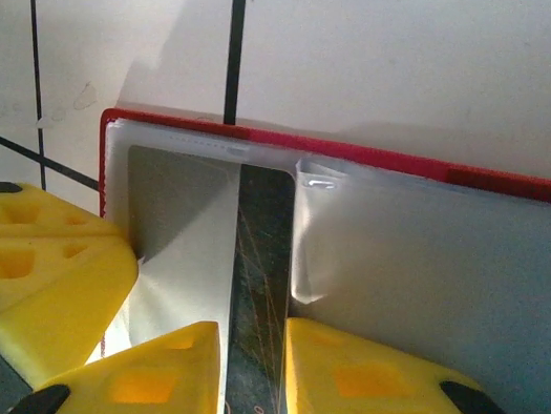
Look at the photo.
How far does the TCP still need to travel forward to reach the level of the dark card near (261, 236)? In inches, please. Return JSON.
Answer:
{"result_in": 0.4}
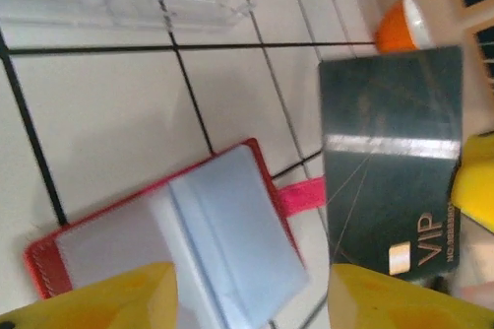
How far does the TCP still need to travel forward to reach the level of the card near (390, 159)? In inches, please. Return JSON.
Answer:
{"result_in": 1.9}
